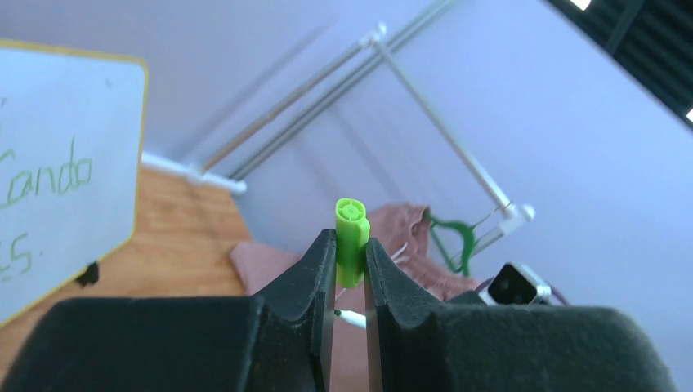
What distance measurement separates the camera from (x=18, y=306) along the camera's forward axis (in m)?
0.370

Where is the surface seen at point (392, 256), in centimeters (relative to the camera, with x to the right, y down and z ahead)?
(8.0, 11.3, 71.0)

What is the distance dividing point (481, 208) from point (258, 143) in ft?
2.055

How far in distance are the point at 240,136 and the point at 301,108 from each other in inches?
8.94

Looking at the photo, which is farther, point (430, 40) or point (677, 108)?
point (677, 108)

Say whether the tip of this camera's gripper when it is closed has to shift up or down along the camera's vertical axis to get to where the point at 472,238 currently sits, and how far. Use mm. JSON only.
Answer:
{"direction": "down", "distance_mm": 50}

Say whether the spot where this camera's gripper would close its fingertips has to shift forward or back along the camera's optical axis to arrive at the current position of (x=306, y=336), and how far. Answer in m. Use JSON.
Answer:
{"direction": "back", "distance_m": 0.090}

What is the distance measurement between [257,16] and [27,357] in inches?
30.13

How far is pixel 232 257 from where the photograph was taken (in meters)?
0.777

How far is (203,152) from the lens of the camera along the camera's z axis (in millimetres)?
903

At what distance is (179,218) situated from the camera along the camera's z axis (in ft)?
2.409

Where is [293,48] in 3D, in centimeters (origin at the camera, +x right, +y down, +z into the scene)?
(-13.4, -34.2, 79.6)

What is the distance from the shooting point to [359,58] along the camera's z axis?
36.52 inches

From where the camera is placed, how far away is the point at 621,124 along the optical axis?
0.748 metres

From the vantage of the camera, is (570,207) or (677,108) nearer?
(570,207)

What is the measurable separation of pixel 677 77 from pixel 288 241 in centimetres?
255.6

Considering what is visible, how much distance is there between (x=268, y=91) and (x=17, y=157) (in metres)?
0.593

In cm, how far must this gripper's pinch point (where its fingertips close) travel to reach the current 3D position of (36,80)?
36.5

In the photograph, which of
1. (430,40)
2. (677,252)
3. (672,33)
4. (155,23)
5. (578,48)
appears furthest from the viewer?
(672,33)

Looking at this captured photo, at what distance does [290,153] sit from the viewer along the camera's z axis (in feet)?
3.346

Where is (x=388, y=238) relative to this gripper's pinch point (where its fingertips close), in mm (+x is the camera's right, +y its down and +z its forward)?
(77, 65, 604)

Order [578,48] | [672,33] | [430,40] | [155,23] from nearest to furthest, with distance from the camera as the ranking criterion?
[155,23] < [578,48] < [430,40] < [672,33]

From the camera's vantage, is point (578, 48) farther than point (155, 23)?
Yes

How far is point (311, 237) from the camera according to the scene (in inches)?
37.49

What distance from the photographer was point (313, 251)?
0.119m

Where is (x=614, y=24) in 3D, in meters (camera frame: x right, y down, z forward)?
(1.679, -1.128, 2.237)

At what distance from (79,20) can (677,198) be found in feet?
3.630
